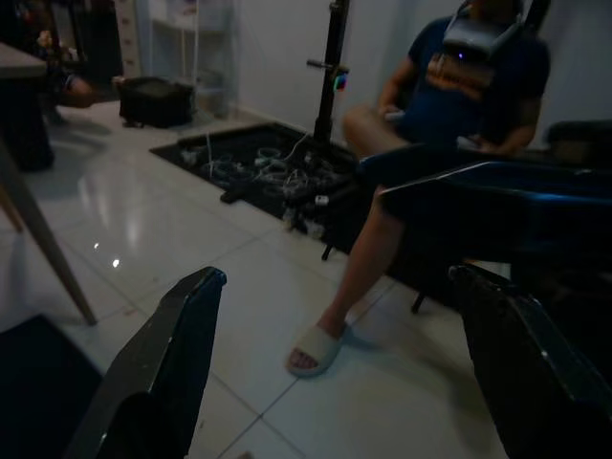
point (386,424) / point (480,50) distance (cm)	102.8
point (229,378) ↔ point (528,333) distance (cm)	102.2
point (229,378) distance from lens (cm)	99.3
point (414,382) distance from viewpoint (cm)	104.6
camera range to point (386,424) (cm)	93.7
point (480,50)/point (508,289) closer to camera	point (508,289)
depth of point (528,333) (cm)	7.3
